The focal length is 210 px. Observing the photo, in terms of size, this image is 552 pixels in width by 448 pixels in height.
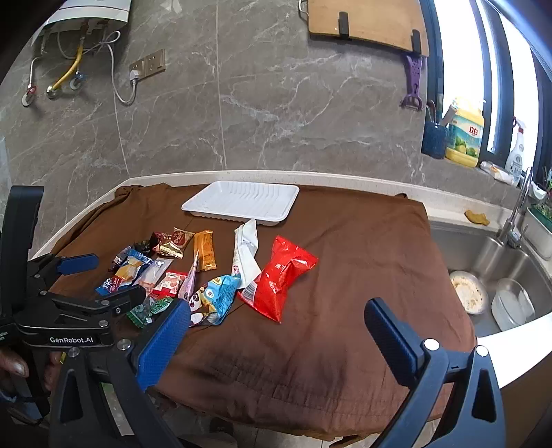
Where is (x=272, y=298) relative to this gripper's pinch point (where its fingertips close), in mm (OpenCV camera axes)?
(-7, 46, 149)

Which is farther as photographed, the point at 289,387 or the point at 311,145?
the point at 311,145

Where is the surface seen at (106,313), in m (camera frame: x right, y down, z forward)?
(-0.122, 0.054, 0.107)

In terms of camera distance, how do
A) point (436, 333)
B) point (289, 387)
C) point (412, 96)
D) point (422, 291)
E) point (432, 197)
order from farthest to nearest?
point (432, 197) → point (412, 96) → point (422, 291) → point (436, 333) → point (289, 387)

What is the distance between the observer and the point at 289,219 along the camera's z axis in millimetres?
495

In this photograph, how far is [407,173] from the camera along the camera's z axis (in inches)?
20.95

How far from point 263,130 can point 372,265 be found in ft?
1.514

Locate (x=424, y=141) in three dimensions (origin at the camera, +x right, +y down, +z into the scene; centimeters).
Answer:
(43.5, -28.4, 46.1)

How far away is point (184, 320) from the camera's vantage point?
99mm

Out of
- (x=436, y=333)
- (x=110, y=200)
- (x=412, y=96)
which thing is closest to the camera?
(x=436, y=333)

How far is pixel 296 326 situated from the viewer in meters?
0.270

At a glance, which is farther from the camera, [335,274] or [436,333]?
[335,274]

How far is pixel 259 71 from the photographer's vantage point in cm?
44.5

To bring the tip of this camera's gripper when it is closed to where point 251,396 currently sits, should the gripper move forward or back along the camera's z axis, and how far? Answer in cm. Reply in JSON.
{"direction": "forward", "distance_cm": 5.9}

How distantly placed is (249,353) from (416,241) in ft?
1.384

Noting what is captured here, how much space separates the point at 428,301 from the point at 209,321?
34.6 cm

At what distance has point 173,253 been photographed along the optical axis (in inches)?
15.28

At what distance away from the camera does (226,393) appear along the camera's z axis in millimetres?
191

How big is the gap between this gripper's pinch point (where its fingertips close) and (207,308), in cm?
15.2

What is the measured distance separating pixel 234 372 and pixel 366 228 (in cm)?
39.4

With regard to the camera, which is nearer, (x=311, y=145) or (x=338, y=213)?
(x=338, y=213)

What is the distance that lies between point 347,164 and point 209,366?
58.6 centimetres

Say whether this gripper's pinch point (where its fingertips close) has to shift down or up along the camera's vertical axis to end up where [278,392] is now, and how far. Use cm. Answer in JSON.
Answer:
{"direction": "down", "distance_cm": 14.0}

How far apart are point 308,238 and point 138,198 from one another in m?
0.615

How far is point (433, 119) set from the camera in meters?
0.418

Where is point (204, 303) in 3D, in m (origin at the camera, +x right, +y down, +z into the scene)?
(-0.093, 0.083, 0.247)

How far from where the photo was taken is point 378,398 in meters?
0.173
